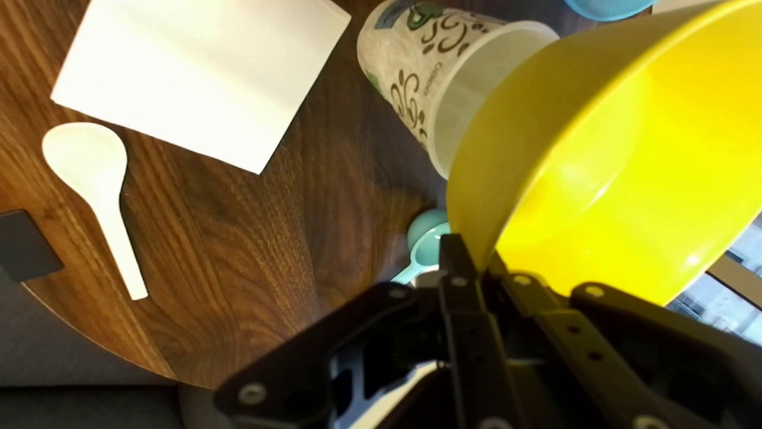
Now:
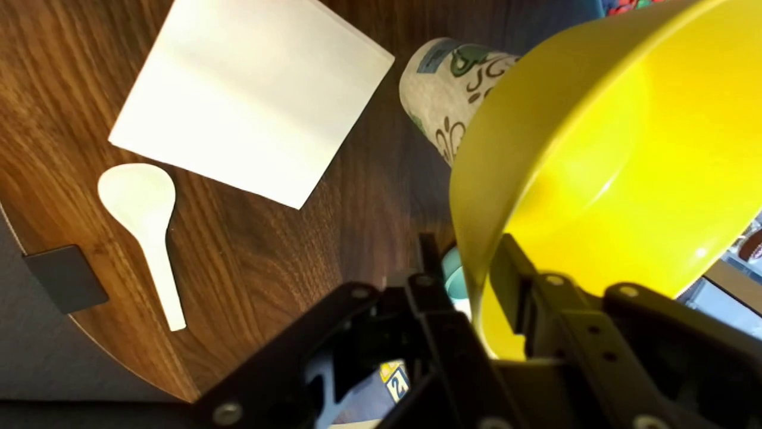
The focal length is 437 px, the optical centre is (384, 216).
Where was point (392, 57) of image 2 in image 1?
[348, 16]
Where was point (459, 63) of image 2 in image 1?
[416, 17]
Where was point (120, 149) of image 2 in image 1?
[64, 108]
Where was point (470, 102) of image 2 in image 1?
[424, 53]
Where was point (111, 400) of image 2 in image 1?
[88, 384]
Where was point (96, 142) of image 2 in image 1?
[38, 100]
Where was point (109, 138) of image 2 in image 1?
[52, 96]
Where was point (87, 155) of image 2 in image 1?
[29, 114]
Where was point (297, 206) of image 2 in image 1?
[257, 171]
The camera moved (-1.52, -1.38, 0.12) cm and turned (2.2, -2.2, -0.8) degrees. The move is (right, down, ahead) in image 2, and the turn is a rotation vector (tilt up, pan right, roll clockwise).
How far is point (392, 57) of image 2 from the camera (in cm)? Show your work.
Match in image 1: (348, 16)
Lens distortion: small
With the camera's turn undone = (348, 16) rotated by (-2.2, 2.2, 0.8) degrees = (368, 36)
Disparity in x = 368 - 392 = -24 px
Pixels from centre = 368 - 384 = -16 px
Depth = (focal length · move right - pixels from centre · move ahead) / disparity = (437 · (-1.52) - (-16) · 0.12) / (-24) = (-664.24 - (-1.92)) / (-24) = -662.32 / (-24) = 27.6 cm
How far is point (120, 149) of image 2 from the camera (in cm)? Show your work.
Match in image 1: (64, 108)
Lens distortion: small
With the camera's turn undone = (64, 108) rotated by (-2.2, 2.2, 0.8) degrees = (93, 124)
Disparity in x = 93 - 120 = -27 px
Pixels from centre = 93 - 384 = -291 px
Depth = (focal length · move right - pixels from centre · move ahead) / disparity = (437 · (-1.52) - (-291) · 0.12) / (-27) = (-664.24 - (-34.92)) / (-27) = -629.32 / (-27) = 23.3 cm
